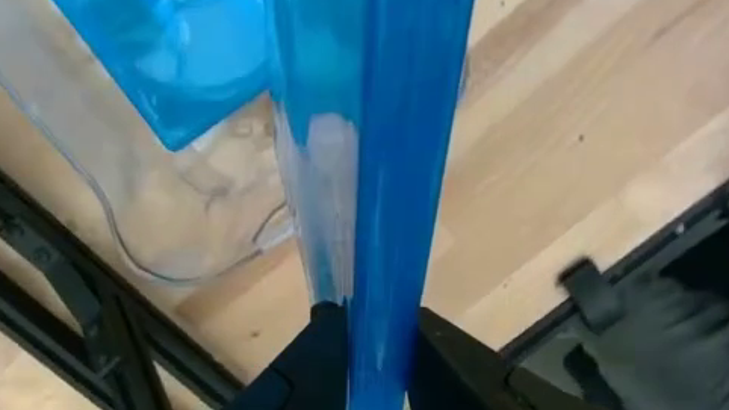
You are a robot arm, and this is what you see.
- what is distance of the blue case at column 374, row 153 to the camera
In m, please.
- About 0.075 meters.
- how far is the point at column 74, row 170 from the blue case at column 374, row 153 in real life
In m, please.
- About 0.291 meters.
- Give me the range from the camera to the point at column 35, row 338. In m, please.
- About 0.297 meters.
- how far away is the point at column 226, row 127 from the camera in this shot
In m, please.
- About 0.307 meters.
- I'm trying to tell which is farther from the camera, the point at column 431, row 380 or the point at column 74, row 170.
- The point at column 74, row 170.
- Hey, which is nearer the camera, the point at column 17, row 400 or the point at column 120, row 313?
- The point at column 120, row 313.
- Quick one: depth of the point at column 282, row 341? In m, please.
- About 0.357 meters.
